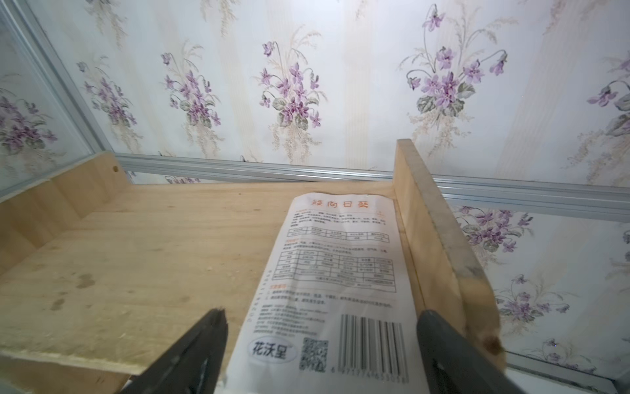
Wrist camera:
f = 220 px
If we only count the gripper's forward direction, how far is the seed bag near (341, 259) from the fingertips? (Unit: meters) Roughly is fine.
0.08
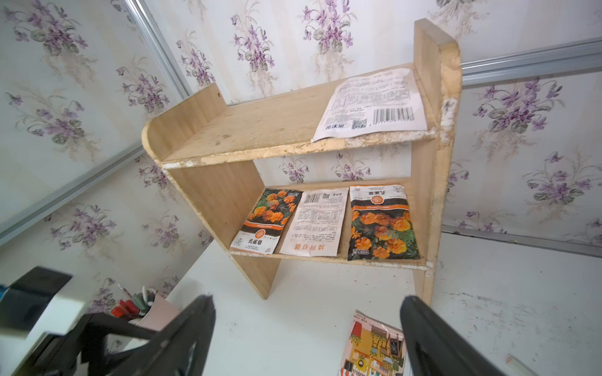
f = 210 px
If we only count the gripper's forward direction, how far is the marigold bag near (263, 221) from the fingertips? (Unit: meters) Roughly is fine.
0.34
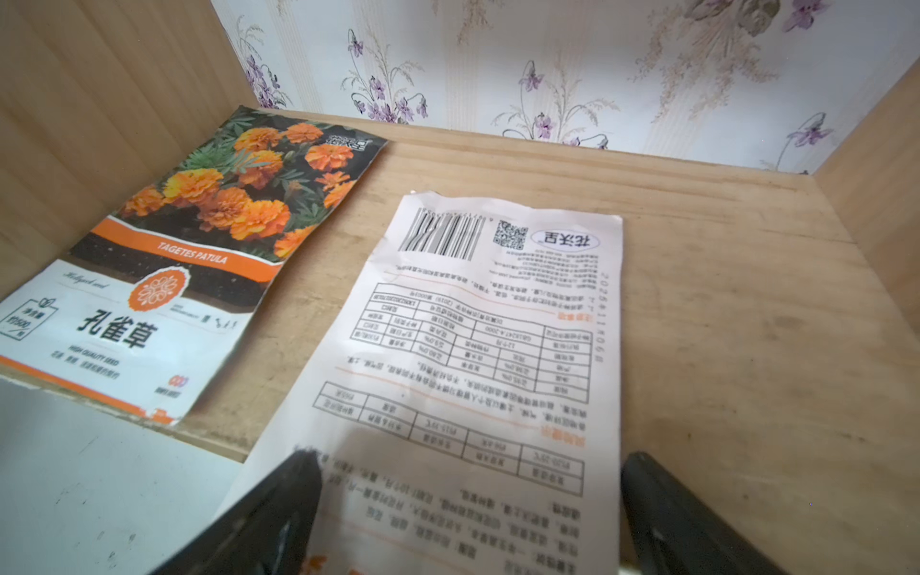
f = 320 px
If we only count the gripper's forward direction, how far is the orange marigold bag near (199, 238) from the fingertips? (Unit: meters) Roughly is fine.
0.09
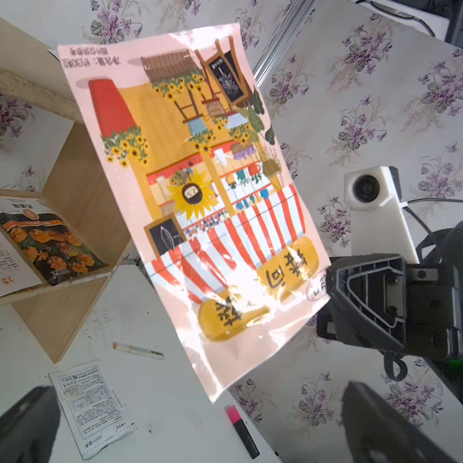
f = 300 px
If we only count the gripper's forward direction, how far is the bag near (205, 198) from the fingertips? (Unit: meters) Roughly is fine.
0.11
